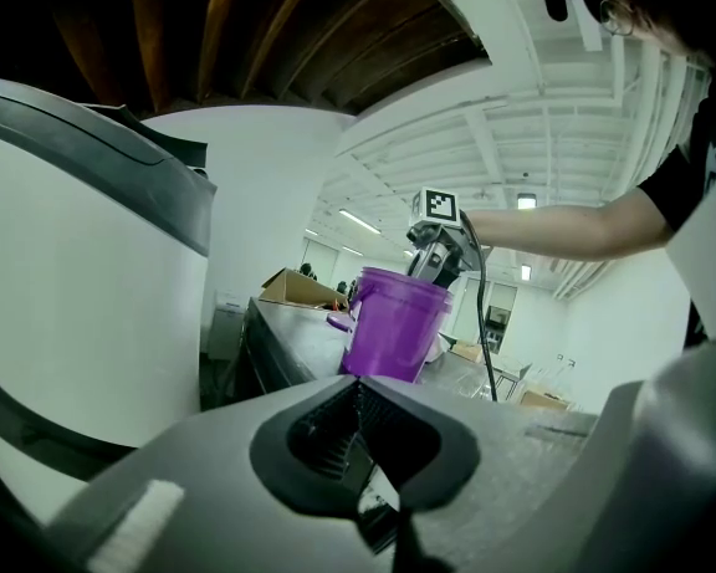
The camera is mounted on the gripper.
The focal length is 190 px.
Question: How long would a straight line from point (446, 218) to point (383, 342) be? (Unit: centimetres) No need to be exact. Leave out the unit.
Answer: 21

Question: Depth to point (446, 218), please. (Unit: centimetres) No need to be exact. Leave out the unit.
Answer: 27

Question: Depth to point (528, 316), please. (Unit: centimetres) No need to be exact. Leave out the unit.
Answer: 401

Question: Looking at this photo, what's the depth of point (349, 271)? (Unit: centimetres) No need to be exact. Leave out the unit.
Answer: 568

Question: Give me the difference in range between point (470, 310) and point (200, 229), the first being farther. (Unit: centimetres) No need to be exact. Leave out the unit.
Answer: 496

